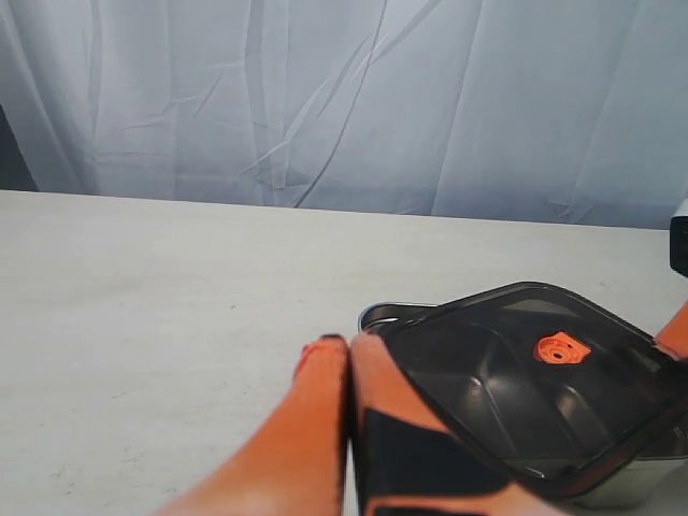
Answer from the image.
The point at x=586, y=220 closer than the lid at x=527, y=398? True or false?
False.
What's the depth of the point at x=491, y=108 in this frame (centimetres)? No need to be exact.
79 cm.
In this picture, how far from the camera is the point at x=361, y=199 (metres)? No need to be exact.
0.83 m.
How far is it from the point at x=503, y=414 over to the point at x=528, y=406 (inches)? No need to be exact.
1 in.
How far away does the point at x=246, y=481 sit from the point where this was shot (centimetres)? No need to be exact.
6 cm.
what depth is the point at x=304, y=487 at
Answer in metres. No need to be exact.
0.06 m.
